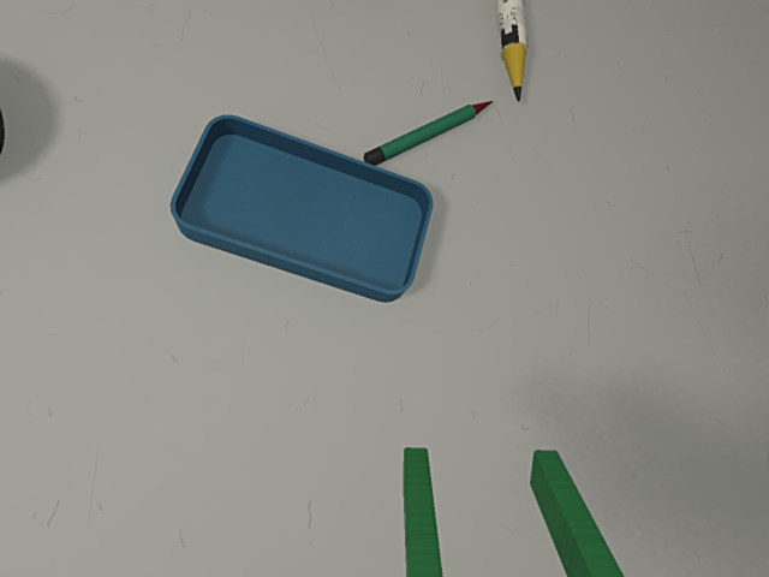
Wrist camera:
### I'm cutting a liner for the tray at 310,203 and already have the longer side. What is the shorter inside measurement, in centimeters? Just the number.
5.7

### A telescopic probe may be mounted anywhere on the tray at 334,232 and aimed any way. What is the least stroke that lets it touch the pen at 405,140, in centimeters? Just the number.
0.6

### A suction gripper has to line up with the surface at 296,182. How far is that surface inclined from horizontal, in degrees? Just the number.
0

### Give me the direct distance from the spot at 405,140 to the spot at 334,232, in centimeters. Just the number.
6.4

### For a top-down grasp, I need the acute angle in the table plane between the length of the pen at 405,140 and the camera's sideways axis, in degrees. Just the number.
34

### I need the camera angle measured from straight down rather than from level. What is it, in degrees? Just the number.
21

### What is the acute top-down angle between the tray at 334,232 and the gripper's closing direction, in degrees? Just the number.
14

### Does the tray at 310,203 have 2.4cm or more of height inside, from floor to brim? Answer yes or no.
no

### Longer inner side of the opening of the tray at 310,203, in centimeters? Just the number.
10.9

